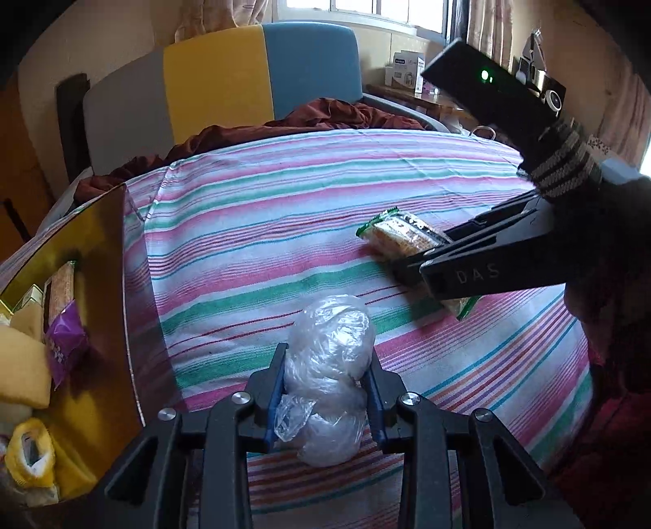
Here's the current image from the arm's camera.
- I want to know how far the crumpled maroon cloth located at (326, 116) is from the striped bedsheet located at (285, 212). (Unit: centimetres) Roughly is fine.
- 44 centimetres
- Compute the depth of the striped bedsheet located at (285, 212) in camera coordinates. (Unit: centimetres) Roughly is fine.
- 23 centimetres
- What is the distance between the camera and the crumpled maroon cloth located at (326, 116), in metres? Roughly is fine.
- 0.51 metres
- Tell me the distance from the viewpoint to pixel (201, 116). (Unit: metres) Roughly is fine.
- 0.65 metres
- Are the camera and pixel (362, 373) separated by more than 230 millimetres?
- no
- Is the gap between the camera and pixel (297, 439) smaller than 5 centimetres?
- no
